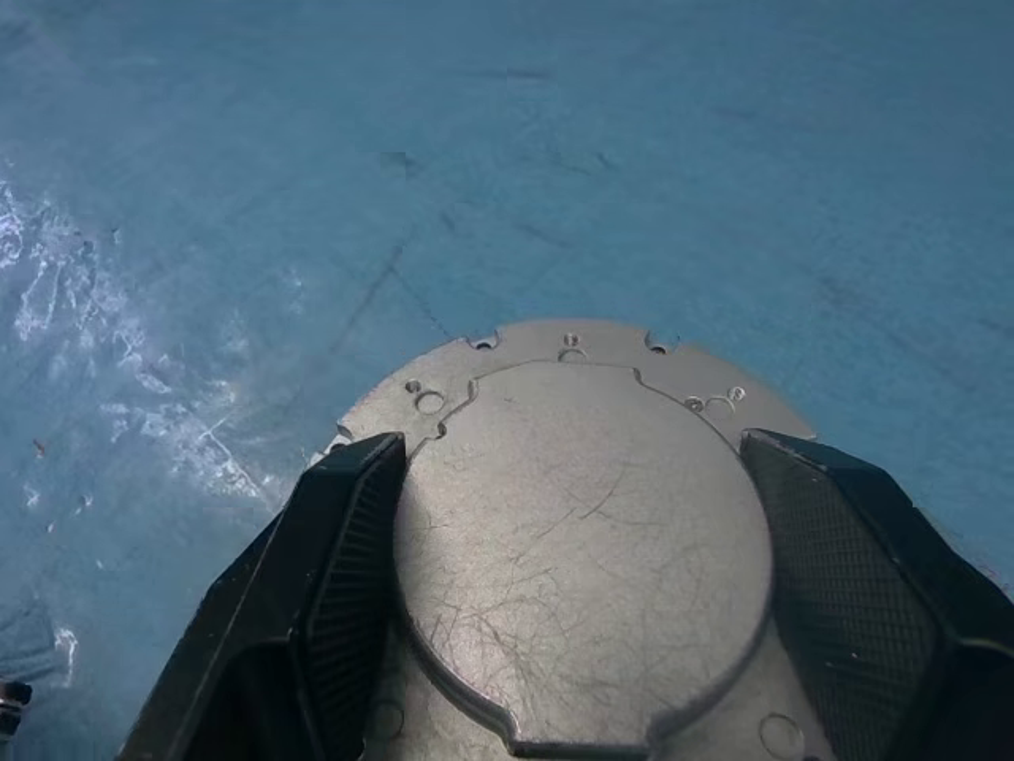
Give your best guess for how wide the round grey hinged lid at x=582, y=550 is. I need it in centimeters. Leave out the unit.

5.3

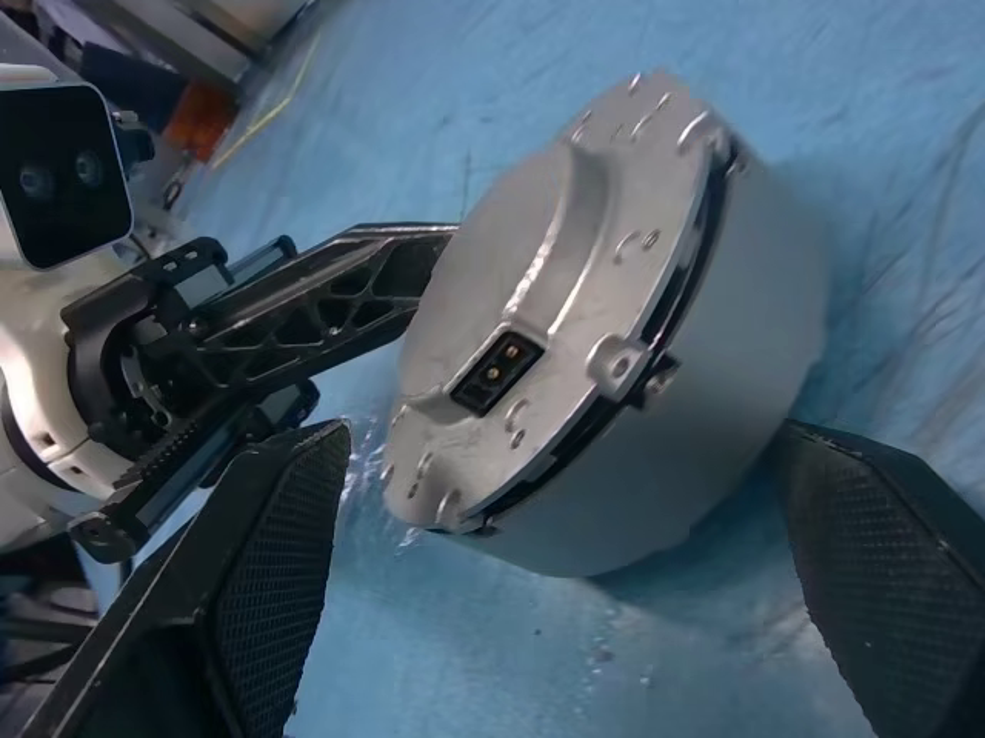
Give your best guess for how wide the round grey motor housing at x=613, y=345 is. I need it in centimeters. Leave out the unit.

6.6

